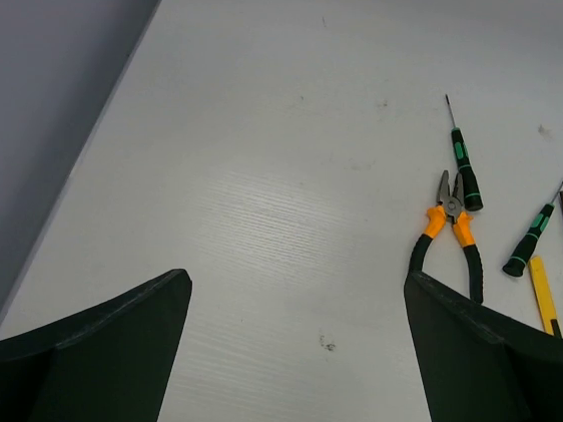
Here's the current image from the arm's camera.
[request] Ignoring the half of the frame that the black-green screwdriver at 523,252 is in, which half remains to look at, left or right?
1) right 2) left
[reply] 2)
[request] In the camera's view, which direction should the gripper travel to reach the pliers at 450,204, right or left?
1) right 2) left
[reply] 1)
